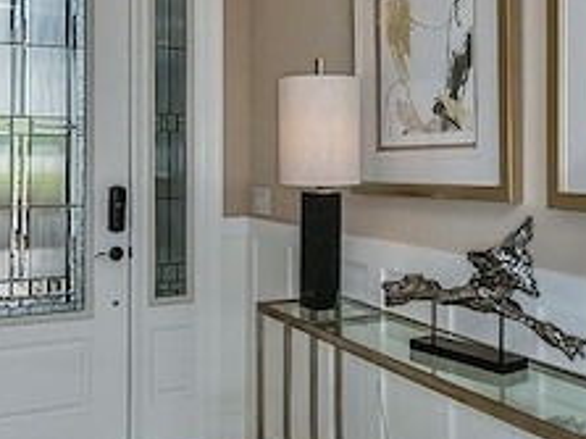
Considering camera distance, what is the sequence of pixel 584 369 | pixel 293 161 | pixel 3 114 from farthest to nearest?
pixel 3 114
pixel 293 161
pixel 584 369

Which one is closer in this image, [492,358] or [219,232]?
[492,358]

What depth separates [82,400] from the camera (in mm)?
3376

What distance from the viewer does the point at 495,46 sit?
207 centimetres

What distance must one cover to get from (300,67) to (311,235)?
93 centimetres

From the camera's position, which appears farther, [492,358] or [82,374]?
[82,374]

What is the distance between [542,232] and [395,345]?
0.49m

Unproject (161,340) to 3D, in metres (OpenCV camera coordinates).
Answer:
(-0.58, 0.53, 3.52)

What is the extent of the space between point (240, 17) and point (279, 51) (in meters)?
0.39

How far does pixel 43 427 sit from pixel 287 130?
70.0 inches

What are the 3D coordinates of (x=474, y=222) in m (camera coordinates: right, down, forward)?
(0.50, 0.00, 2.21)

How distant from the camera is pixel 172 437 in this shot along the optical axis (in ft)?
11.6

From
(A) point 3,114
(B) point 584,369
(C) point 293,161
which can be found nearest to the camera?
(B) point 584,369

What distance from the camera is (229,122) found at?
11.7 feet

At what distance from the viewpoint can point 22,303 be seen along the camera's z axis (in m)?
3.26

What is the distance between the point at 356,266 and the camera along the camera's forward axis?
279 cm

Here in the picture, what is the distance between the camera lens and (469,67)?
2.17 metres

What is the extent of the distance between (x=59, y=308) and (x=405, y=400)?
61.3 inches

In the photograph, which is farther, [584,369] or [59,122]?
[59,122]

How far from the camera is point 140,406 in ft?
11.4

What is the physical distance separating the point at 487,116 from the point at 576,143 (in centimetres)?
32

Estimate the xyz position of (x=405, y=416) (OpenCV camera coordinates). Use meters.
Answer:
(0.36, 0.62, 2.56)

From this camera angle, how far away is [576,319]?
1883mm
